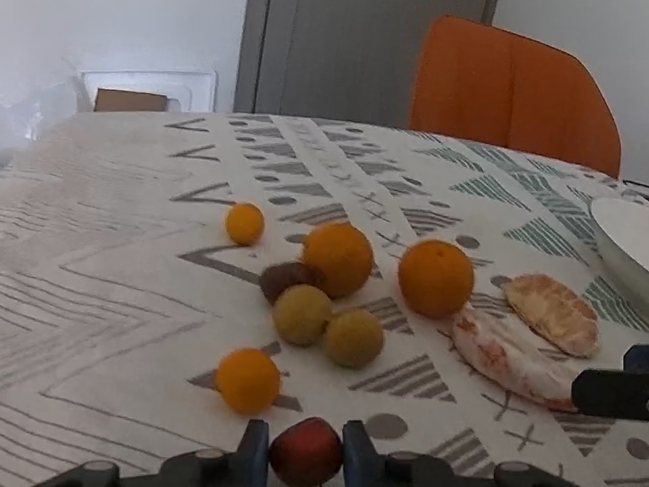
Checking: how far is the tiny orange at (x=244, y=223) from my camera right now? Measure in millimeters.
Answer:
Around 285 mm
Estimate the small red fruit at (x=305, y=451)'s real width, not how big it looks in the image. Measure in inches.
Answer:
Around 0.7 in
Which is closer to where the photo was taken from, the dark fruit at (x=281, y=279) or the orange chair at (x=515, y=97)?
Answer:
The dark fruit
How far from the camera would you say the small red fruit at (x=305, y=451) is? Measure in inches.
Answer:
Around 5.3 in
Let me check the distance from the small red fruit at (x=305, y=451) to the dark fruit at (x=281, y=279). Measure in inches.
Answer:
Around 4.9 in
